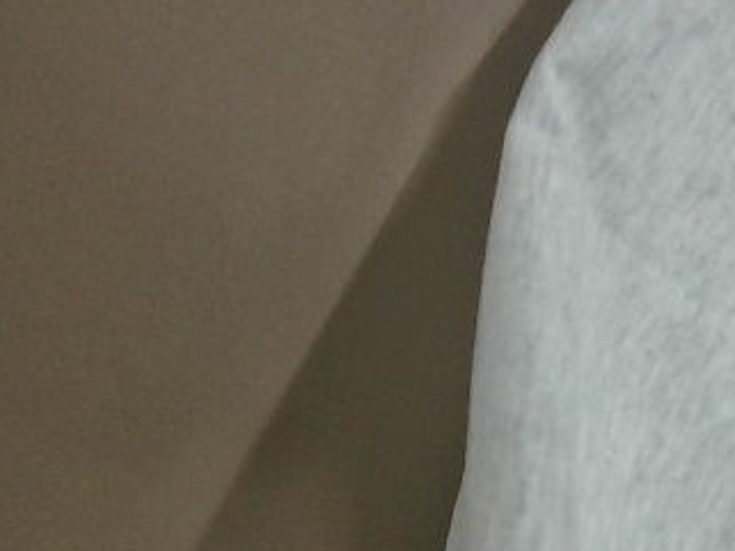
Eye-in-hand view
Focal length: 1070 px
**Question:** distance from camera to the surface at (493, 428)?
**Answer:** 18.7 cm

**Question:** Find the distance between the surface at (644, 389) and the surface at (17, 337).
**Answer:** 11.9 cm

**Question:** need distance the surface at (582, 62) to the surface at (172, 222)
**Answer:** 8.6 cm

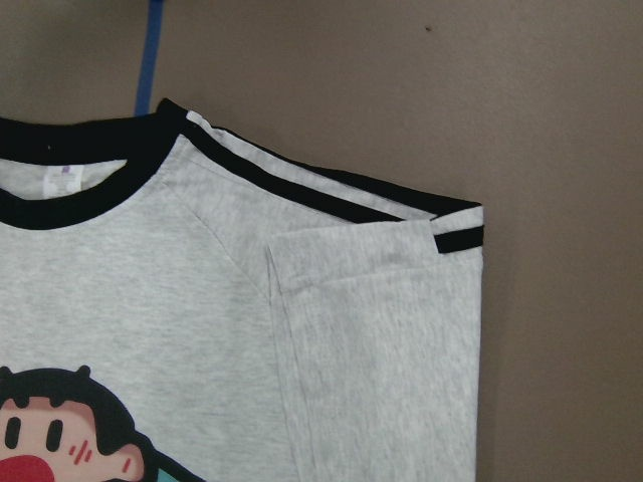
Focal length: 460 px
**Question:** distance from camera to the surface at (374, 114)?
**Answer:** 29.7 cm

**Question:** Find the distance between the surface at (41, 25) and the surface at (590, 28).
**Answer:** 37.0 cm

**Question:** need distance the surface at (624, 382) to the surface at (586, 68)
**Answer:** 19.0 cm

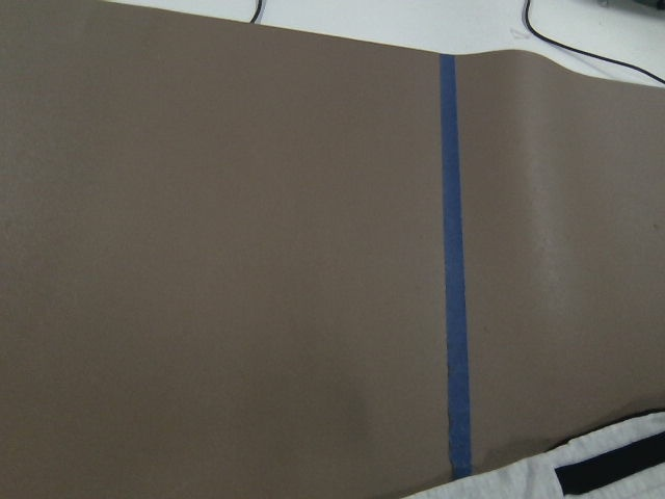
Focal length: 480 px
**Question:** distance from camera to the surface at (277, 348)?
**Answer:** 22.0 cm

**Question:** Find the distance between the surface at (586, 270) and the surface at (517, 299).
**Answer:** 4.5 cm

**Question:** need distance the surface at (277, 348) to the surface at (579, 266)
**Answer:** 16.5 cm

